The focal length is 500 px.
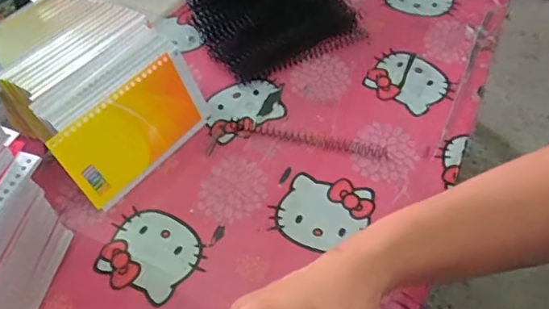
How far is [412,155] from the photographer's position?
46.5 centimetres

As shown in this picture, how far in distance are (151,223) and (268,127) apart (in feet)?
0.469

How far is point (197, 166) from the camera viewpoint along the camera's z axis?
47.1 centimetres

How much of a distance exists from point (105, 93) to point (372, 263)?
27.8 cm

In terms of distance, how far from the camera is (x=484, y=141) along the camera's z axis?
1.491 m

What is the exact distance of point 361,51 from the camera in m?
0.548

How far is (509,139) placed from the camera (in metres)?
1.489

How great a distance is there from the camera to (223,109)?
511mm

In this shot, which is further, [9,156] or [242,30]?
[242,30]

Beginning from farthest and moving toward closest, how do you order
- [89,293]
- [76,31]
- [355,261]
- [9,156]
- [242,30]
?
[242,30]
[76,31]
[89,293]
[9,156]
[355,261]

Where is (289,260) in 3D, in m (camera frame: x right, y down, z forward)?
(0.012, 0.086, 0.408)

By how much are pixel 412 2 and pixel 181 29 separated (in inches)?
10.81

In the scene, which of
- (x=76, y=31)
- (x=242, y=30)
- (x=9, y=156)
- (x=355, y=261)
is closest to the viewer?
(x=355, y=261)

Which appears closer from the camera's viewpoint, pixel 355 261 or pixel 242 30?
pixel 355 261

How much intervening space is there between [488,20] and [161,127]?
15.01 inches

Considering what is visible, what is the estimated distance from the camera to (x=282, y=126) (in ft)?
1.597

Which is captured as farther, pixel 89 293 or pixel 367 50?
pixel 367 50

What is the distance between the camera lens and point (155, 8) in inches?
23.92

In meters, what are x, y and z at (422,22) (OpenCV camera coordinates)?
(0.170, -0.152, 0.573)

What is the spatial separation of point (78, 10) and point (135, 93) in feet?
0.446

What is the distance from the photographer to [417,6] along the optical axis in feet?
1.926

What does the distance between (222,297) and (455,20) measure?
1.323 feet

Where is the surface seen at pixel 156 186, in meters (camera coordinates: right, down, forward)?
(-0.108, 0.030, 0.458)
